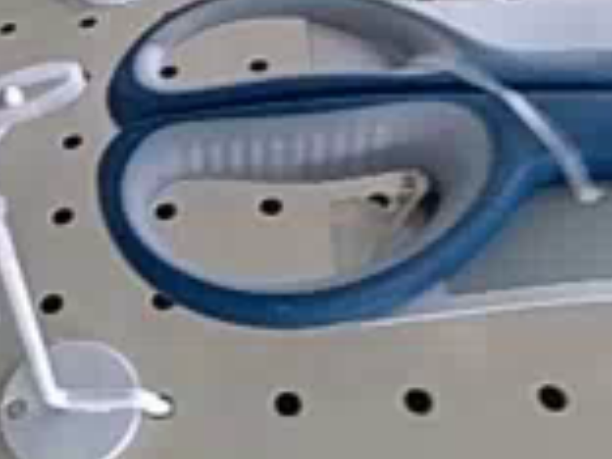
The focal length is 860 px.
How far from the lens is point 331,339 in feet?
0.702

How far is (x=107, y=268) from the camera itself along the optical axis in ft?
0.734

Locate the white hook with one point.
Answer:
(17,284)

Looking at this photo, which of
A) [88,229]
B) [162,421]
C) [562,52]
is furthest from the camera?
[88,229]

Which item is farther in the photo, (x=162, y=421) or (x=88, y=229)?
(x=88, y=229)

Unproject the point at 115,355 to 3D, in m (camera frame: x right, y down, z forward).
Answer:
(-0.046, 0.030, 0.204)

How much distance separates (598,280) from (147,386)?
0.376 ft

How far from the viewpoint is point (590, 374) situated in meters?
0.211

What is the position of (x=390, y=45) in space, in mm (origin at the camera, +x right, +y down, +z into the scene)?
(14, -33, 153)

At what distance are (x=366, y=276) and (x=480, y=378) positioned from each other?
0.324ft

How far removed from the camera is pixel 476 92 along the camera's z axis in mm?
136

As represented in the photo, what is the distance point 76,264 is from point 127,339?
2.8 cm

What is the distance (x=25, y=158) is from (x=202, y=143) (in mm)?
133

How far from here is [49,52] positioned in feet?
0.911

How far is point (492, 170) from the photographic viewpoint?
13.0 centimetres

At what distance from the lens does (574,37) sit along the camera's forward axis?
0.158 m

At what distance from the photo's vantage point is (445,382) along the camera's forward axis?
0.683 ft

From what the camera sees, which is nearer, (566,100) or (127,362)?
(566,100)
